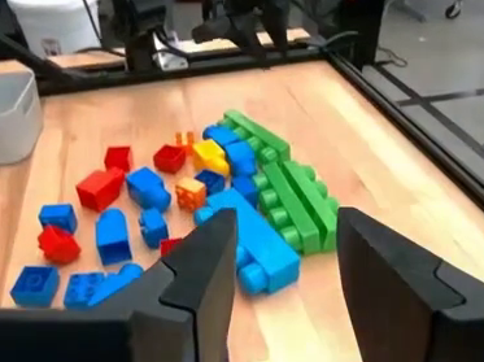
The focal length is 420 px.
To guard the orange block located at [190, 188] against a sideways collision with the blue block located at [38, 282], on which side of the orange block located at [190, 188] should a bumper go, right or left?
Left.
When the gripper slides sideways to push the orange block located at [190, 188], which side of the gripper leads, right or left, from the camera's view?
Left.
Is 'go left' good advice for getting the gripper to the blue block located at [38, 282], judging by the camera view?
Yes.
